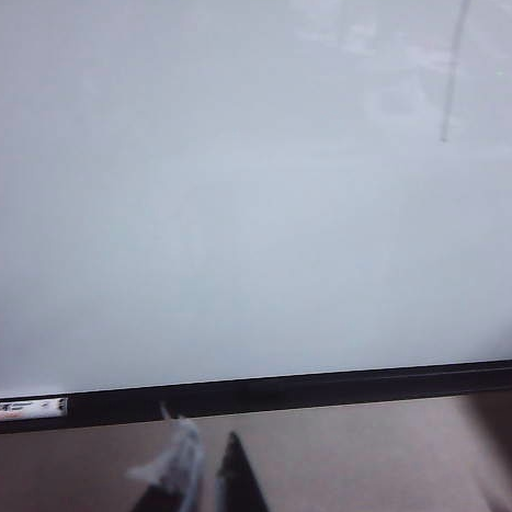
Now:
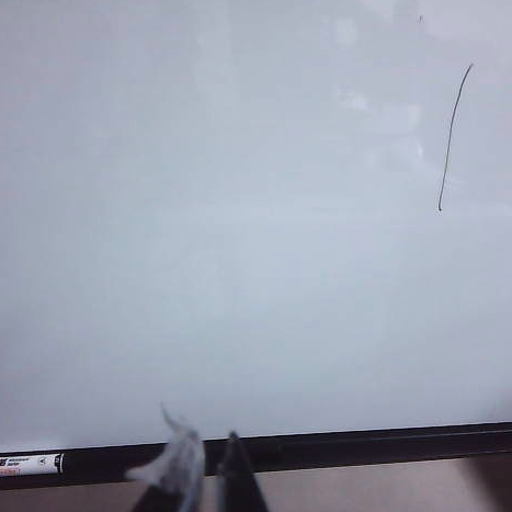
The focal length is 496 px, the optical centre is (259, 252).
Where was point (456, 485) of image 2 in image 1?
[456, 420]
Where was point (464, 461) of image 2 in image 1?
[463, 398]
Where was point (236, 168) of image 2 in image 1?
[227, 101]
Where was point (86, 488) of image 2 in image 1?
[89, 430]
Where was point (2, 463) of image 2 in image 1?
[5, 408]
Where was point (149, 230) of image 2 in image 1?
[139, 170]
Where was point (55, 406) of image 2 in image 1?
[55, 351]
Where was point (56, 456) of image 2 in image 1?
[59, 400]
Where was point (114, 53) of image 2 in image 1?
out of view
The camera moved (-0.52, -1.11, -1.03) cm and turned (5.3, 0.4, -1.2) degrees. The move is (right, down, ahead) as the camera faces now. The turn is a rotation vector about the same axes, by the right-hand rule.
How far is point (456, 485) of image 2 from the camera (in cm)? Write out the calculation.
In image 1: (456, 420)
Lens distortion: small
Corrected for the turn = (456, 420) rotated by (-5.3, -0.4, 1.2) degrees = (455, 477)
Parallax in y = 477 − 485 = -8 px, too small to triangulate
Depth ≈ 44.5 cm
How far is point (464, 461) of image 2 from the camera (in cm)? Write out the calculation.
In image 1: (463, 398)
Lens distortion: small
Corrected for the turn = (463, 398) rotated by (-5.3, -0.4, 1.2) degrees = (462, 453)
Parallax in y = 453 − 461 = -8 px, too small to triangulate
Depth ≈ 46.4 cm
